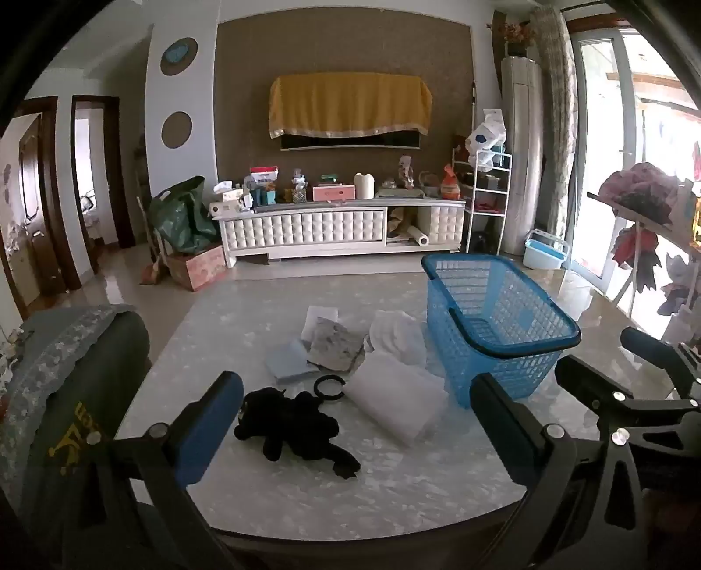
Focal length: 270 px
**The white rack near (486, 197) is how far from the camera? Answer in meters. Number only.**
1.74

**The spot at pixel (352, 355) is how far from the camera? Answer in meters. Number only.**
0.42

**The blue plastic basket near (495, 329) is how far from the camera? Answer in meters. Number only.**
0.45

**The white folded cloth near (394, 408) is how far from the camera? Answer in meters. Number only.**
0.30

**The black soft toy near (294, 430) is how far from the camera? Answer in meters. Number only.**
0.25

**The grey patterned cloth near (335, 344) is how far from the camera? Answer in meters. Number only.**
0.43

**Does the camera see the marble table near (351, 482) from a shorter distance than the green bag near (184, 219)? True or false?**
True.

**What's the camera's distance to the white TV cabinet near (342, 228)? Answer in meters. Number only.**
1.71

